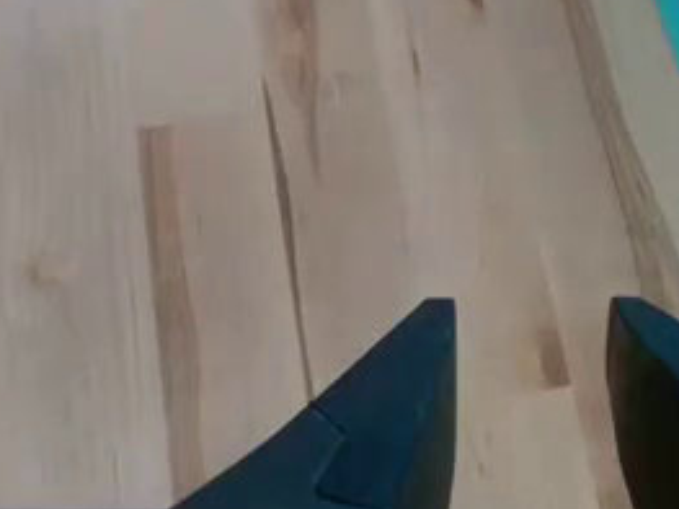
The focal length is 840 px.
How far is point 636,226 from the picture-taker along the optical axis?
0.296 meters

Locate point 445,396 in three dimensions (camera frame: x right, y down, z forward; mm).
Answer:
(10, 14, 81)

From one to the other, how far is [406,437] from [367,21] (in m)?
0.262

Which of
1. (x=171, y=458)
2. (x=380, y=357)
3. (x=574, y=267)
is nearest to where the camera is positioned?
(x=380, y=357)

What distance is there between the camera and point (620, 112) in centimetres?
30.7

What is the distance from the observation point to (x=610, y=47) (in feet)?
1.029

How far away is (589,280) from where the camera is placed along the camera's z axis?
11.44 inches

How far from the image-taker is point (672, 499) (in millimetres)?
81

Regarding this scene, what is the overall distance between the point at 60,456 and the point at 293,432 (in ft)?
0.713

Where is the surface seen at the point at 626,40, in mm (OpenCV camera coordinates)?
(113, -84, 315)

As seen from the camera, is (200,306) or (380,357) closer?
(380,357)

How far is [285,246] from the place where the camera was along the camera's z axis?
288 mm

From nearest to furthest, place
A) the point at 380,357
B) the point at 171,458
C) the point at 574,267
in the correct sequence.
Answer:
the point at 380,357 → the point at 171,458 → the point at 574,267

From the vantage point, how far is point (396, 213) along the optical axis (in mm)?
293

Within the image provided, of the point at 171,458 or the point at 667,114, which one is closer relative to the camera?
the point at 171,458

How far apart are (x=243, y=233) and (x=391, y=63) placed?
8.3cm

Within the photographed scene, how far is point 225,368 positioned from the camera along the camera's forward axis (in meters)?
0.278

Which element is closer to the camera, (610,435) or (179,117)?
(610,435)

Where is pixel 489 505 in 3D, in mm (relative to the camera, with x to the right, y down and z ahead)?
(49, 80, 271)

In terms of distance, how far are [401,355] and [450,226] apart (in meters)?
0.209

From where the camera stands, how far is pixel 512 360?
0.926 ft

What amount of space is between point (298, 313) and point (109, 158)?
8.2cm

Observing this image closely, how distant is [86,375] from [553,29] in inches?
8.09
